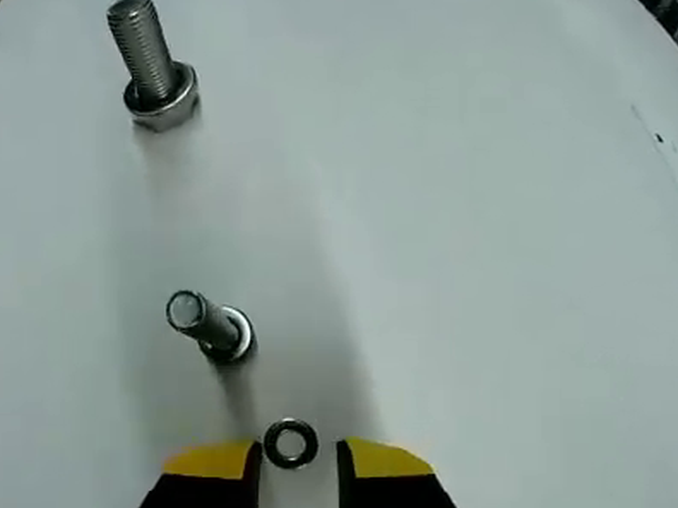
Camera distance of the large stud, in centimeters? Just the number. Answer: 11
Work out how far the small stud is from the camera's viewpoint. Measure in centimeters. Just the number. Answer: 8
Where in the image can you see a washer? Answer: (288,445)
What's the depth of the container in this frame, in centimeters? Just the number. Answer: Not in the image.
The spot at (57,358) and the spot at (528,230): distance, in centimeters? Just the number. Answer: 22
